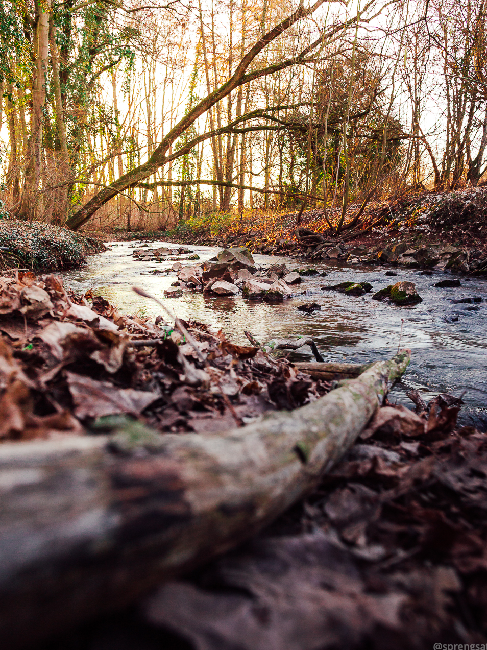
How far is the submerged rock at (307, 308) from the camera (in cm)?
502.7
